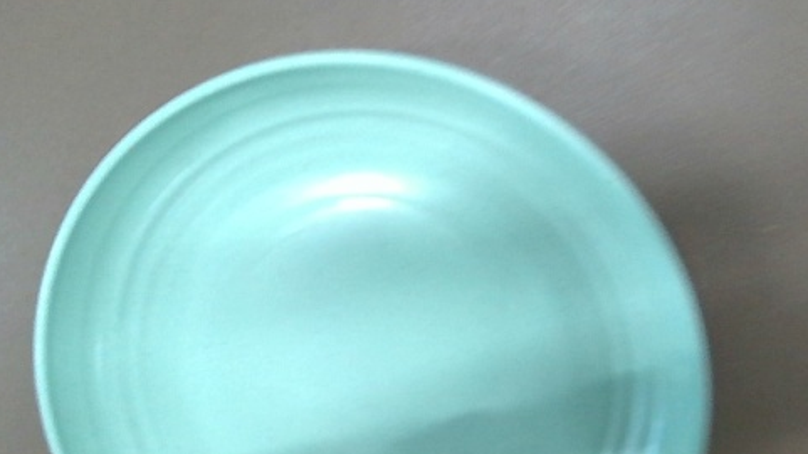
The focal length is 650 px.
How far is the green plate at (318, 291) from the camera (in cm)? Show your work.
Actual span ~ 19.2 cm
Edge pixels: (34, 336), (702, 330)
Apparent span = sqrt((702 - 34)**2 + (336 - 330)**2) = 668 px
Depth = focal length * actual span / apparent span = 650 * 19.2 / 668 = 18.7 cm
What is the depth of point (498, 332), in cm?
19.6
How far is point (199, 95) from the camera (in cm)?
17.0
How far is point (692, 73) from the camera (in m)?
0.180
